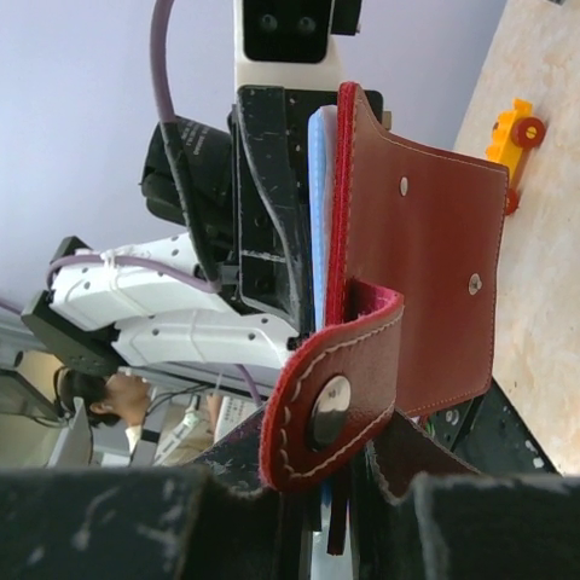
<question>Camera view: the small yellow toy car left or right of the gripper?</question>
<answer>right</answer>
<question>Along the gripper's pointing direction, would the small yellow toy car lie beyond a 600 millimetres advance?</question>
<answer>no</answer>
